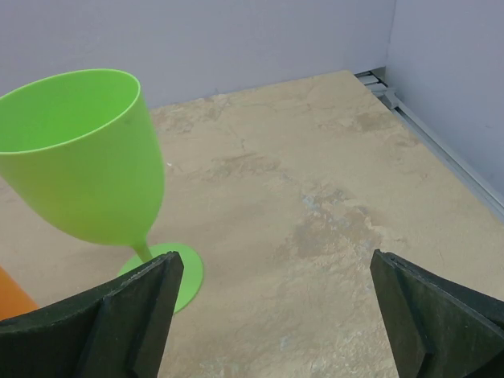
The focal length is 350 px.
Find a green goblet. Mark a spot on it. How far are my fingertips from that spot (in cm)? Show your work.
Where the fingertips would meet: pixel (276, 251), depth ~ 14.8 cm
Green goblet: pixel (78, 160), depth ~ 16.0 cm
Ahead = object depth - fingertip depth = 16.0 - 14.8 = 1.2 cm
Right of the fingertips ~ -9.2 cm
Down from the fingertips ~ -4.0 cm
Total distance = sqrt(ahead**2 + right**2 + down**2) = sqrt(1.2**2 + (-9.2)**2 + (-4.0)**2) = 10.1 cm
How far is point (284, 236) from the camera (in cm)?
31.6
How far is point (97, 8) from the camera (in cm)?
40.8
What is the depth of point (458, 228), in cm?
30.8
